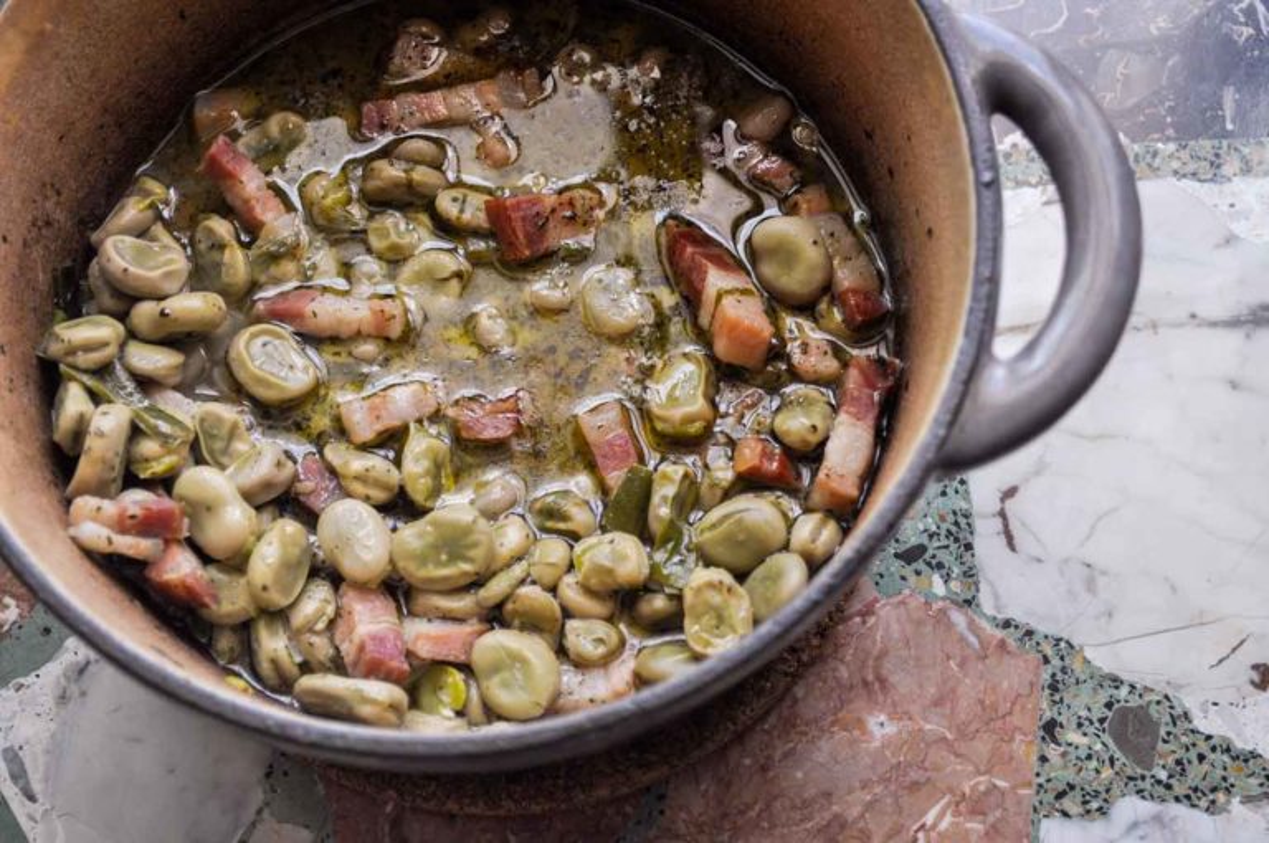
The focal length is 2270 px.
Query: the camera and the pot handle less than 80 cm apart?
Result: Yes.
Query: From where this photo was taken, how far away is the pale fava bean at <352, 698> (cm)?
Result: 51.1 cm.
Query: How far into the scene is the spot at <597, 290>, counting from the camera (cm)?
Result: 55.7 cm.
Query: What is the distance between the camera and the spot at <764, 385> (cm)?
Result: 54.9 cm.
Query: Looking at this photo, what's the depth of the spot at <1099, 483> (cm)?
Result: 60.7 cm.
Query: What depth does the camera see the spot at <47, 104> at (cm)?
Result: 54.5 cm.
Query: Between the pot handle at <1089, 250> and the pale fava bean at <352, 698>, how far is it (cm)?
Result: 19.0 cm.
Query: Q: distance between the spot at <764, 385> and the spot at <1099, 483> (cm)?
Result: 11.2 cm.
